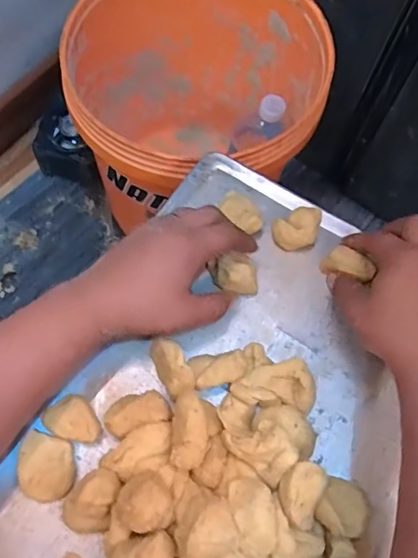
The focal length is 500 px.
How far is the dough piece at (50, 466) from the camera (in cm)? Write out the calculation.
Edges: (40, 432), (40, 502)
Physical size: about 5.1 cm
Size in pixels = 502 - 432 = 70 px
Distance = focal length * physical size / size in pixels = 500 * 5.1 / 70 = 36.4 cm
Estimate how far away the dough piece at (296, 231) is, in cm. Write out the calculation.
Edges: (271, 227), (319, 227)
Physical size: about 4.1 cm
Size in pixels = 319 - 271 = 48 px
Distance = focal length * physical size / size in pixels = 500 * 4.1 / 48 = 42.7 cm
